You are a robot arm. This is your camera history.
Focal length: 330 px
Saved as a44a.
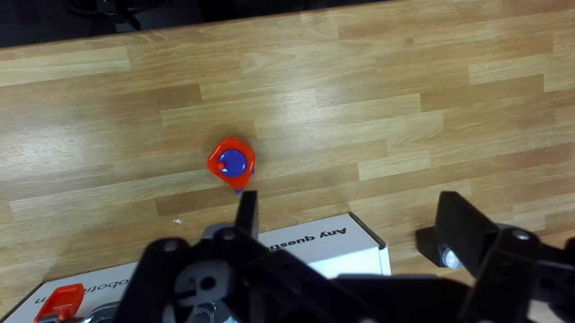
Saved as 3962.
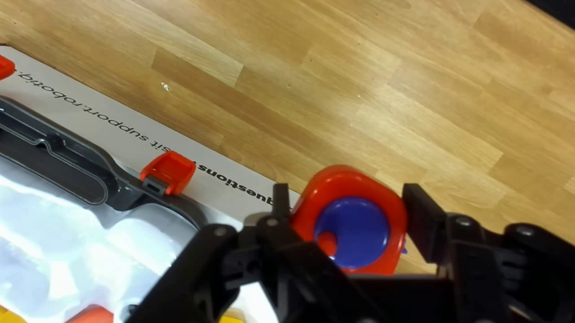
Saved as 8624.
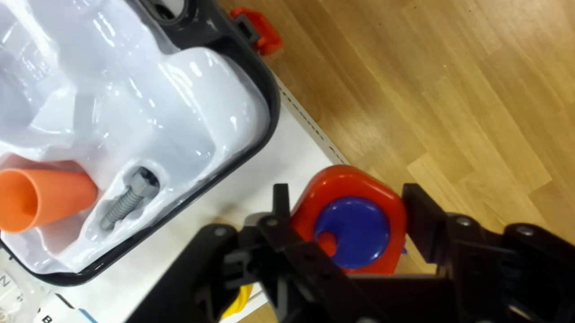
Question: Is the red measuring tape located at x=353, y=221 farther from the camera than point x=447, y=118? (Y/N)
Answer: N.

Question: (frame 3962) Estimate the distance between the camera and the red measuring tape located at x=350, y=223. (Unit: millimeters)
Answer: The camera is 149 mm from the red measuring tape located at x=350, y=223.

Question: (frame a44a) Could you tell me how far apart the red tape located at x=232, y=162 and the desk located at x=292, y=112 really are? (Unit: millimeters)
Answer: Close to 102 mm.

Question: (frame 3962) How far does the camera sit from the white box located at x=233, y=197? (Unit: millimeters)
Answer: About 310 mm from the camera.

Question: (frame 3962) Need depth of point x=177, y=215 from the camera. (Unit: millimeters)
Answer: It's about 251 mm away.

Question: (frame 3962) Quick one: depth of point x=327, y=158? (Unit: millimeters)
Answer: Depth: 370 mm.

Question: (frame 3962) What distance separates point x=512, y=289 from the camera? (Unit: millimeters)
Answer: I'd estimate 117 mm.

